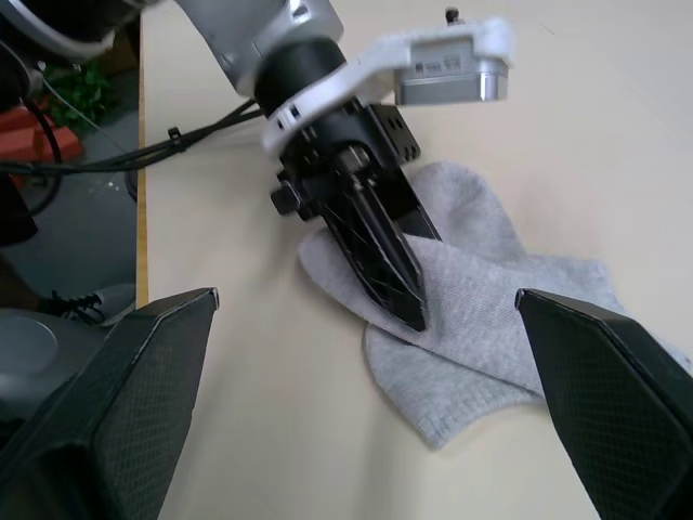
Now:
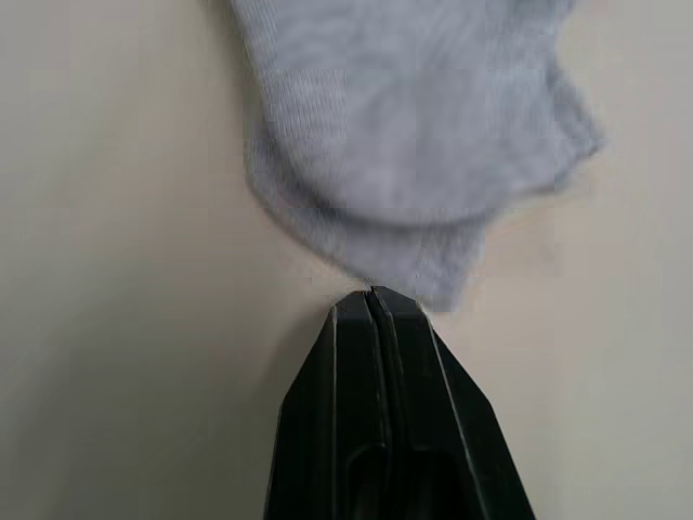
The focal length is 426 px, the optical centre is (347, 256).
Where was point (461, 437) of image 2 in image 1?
on the gripper
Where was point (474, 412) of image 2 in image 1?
on the gripper
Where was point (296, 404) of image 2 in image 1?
on the gripper
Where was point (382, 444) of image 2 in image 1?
on the gripper
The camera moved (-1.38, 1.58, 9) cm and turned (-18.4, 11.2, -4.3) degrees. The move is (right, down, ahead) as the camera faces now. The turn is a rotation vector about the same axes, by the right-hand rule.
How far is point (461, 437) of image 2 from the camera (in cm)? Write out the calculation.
Match in image 1: it moves with the camera, so can't triangulate
Depth by eye ~ 5.8 cm
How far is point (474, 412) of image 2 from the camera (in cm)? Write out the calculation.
Match in image 1: it moves with the camera, so can't triangulate
Depth by eye ~ 6.2 cm
